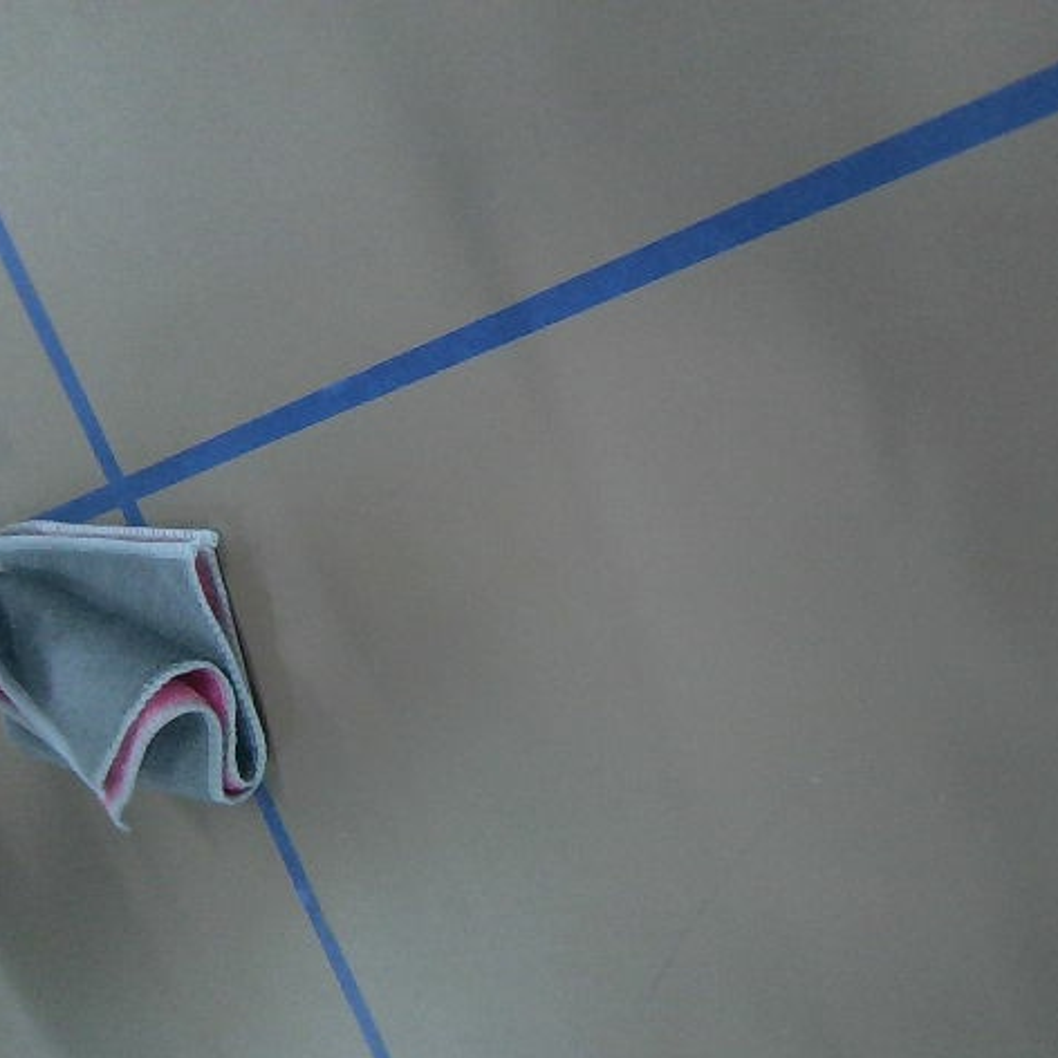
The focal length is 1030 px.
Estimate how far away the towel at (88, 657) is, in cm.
42.7
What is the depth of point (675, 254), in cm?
28.7
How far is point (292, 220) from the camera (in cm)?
33.8
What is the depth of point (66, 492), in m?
0.426
